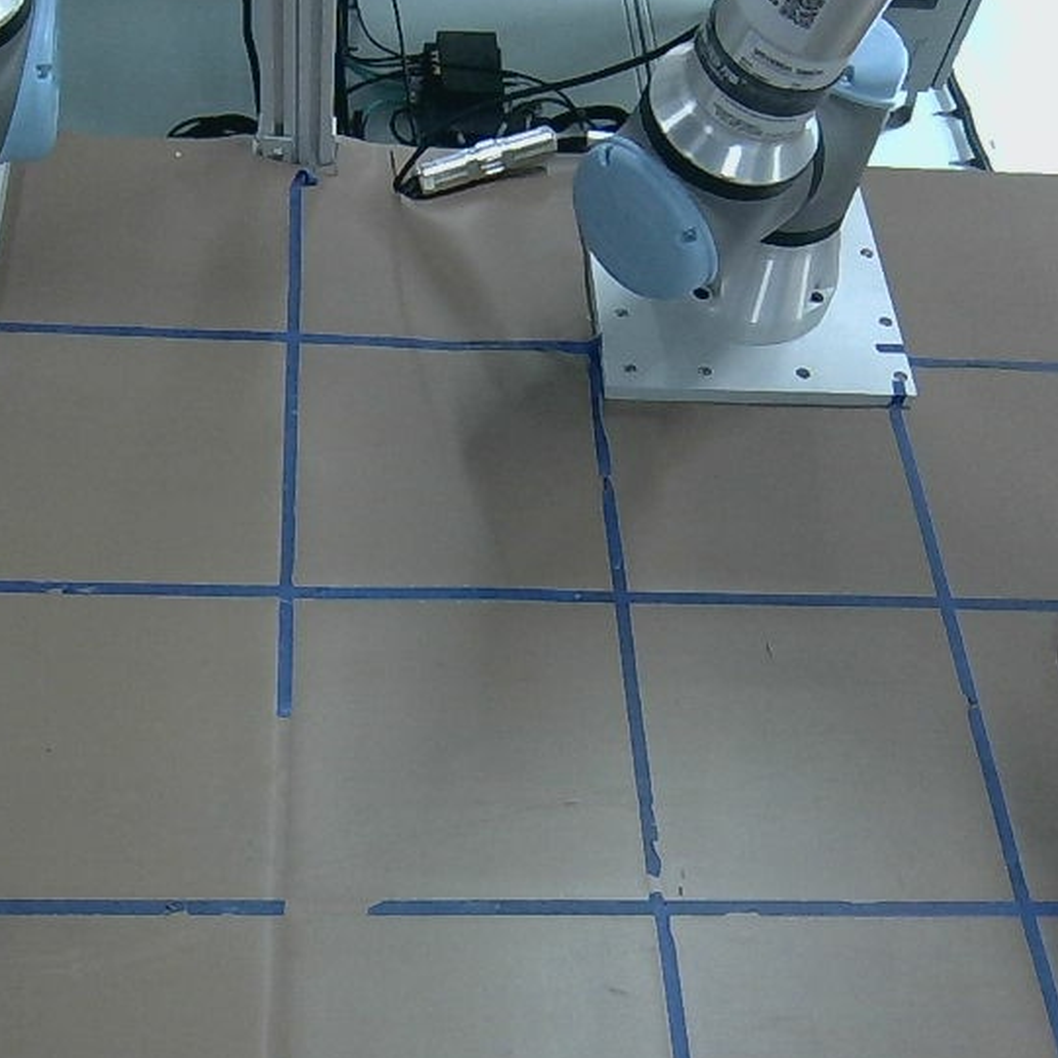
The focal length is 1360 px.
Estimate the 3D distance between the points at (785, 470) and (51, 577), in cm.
55.7
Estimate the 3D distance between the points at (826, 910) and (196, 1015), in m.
0.401
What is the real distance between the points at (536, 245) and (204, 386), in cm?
31.8
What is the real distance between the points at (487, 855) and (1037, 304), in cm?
70.8
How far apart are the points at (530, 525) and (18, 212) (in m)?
0.527
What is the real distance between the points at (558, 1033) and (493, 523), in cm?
38.3
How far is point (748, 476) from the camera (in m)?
1.043
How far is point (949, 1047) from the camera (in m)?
0.829
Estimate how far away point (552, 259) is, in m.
1.151
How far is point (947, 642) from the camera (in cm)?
97.8
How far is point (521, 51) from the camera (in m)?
2.328
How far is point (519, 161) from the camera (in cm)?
119.4
